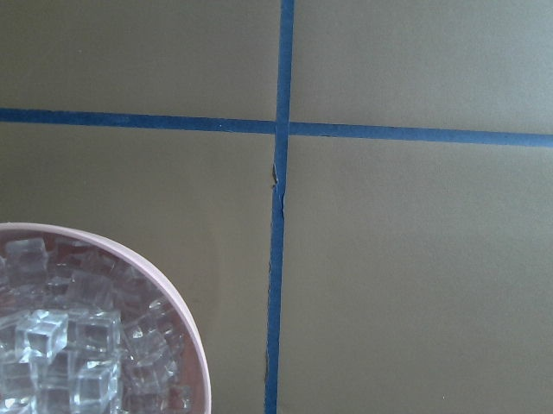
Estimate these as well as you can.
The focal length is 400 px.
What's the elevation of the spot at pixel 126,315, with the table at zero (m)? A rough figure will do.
0.05m.
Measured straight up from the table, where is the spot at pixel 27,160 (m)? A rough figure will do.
0.00m.
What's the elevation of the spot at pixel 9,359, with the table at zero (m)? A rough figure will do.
0.05m.
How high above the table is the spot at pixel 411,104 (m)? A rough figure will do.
0.00m.
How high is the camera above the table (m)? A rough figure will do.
0.32m.
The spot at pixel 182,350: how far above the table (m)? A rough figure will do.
0.05m.
